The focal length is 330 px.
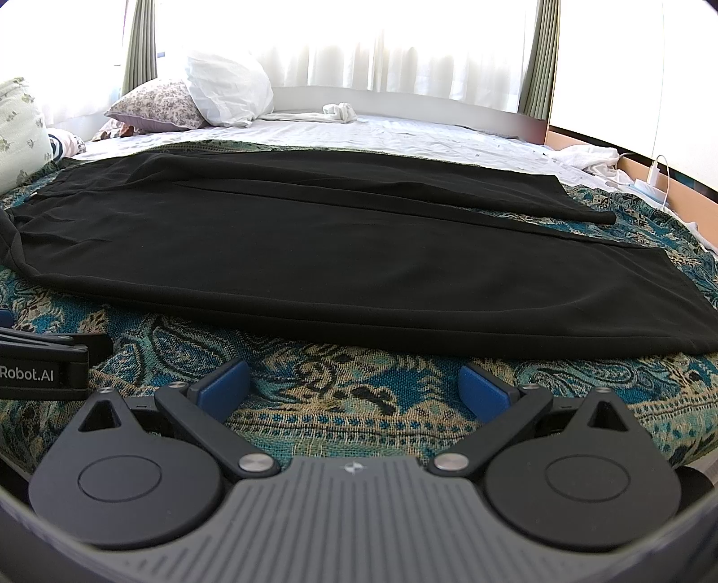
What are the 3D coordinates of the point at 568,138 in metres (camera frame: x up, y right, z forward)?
(0.677, 0.977, 1.197)

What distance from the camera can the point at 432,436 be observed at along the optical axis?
0.373 ft

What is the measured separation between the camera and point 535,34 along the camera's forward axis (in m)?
1.206

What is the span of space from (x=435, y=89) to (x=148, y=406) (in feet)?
5.867

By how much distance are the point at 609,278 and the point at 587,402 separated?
245 millimetres

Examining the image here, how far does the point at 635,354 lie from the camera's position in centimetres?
15.1

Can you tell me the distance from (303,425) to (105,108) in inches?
77.13

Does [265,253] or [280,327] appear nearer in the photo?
[280,327]

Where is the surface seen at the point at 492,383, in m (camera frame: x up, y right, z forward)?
(-0.033, 0.047, 0.104)

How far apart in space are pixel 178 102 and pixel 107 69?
0.875 meters

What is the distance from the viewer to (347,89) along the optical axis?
4.812ft

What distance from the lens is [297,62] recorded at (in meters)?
1.396

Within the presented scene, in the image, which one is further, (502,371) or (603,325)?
(603,325)

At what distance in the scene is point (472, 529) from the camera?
38mm

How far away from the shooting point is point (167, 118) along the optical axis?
93.1cm

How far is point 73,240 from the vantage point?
229 millimetres

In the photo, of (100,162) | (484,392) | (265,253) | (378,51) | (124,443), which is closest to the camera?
(124,443)

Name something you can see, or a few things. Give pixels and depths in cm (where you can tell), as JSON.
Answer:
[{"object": "small white cloth", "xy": [339, 112], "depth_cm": 116.2}, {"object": "white sheet", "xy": [404, 130]}]
